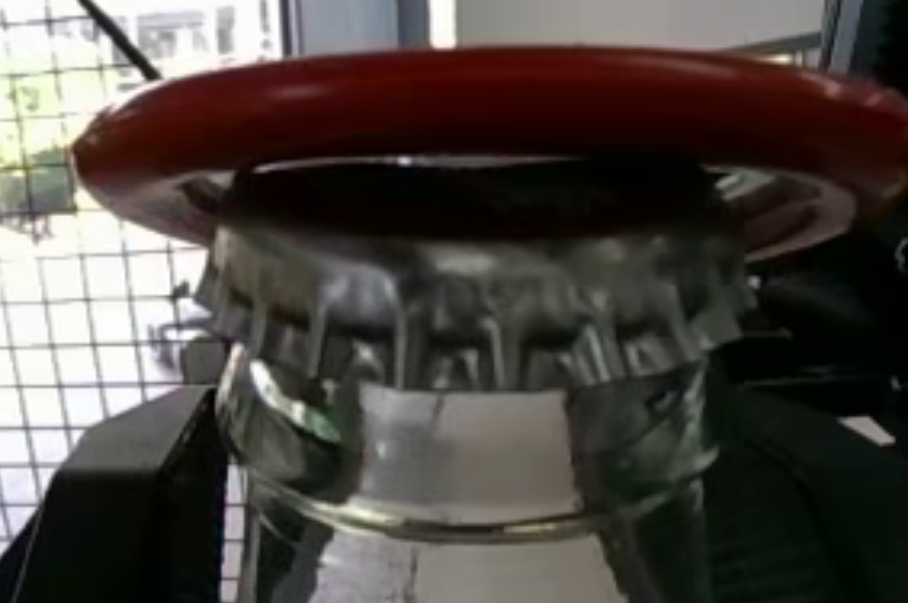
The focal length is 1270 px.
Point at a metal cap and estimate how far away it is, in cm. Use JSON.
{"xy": [543, 274], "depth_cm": 6.7}
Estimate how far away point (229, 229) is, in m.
0.073
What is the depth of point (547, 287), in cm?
6.8
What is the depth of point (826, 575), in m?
0.074
